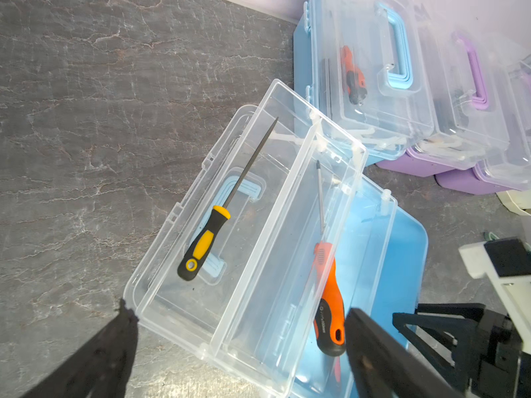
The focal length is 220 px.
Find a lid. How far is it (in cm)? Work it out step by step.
Pixel: (369, 85)
Edges: (313, 81), (425, 77)
Size in pixels = √((425 - 313)² + (81 - 77)²) = 112 px
Physical size ≈ 15.4 cm
Depth = focal length × physical size / size in pixels = 220 × 15.4 / 112 = 30.2 cm
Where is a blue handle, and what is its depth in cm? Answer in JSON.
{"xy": [400, 80], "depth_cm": 29.8}
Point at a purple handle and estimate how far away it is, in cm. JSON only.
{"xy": [480, 98], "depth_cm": 35.5}
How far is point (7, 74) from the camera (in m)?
0.272
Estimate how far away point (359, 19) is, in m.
0.330
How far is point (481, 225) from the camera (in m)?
0.480
